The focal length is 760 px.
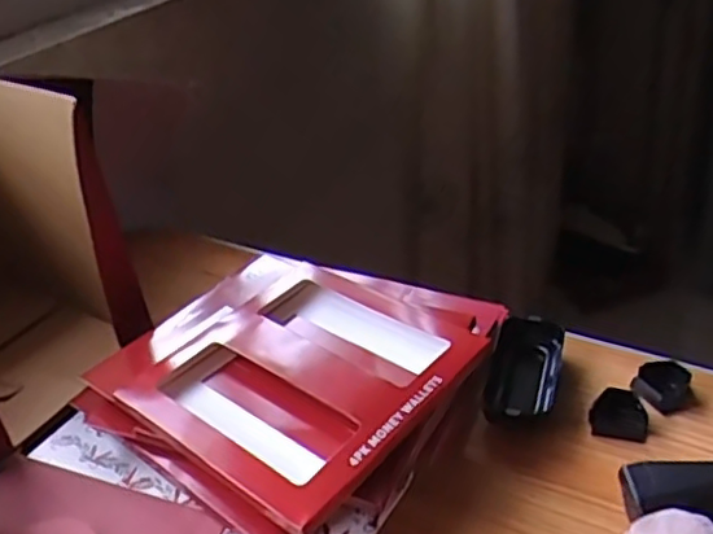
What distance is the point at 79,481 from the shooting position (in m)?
0.53

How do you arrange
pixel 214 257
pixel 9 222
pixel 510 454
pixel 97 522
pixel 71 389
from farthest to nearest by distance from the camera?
pixel 214 257 > pixel 9 222 > pixel 71 389 > pixel 510 454 > pixel 97 522

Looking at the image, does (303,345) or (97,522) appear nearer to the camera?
(97,522)

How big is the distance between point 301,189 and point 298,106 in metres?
0.26

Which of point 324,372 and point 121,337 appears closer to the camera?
point 324,372

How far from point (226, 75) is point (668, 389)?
3.416 feet

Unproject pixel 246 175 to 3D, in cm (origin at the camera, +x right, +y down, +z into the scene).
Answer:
(-23.7, -19.8, 164.9)

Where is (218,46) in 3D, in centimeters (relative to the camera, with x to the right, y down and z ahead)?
(-23.7, -37.9, 130.6)

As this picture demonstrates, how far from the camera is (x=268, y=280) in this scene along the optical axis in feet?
2.11

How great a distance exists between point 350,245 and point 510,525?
130.9 centimetres

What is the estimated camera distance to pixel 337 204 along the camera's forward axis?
1.66 m

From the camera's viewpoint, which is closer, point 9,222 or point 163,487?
point 163,487

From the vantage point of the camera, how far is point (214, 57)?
1323mm

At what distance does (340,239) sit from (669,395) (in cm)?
124.0

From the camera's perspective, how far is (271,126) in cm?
150.2

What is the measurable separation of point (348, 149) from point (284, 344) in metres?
0.96

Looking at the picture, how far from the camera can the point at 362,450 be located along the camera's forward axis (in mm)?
471

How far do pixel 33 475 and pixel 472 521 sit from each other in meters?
0.31

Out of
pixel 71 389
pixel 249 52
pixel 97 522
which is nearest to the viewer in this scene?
pixel 97 522

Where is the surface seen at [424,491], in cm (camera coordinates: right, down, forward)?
(4.8, 15.7, 53.3)

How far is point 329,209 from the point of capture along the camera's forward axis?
167.6 centimetres

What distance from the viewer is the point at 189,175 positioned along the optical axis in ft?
5.48

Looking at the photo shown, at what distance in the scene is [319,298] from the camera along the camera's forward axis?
621 millimetres
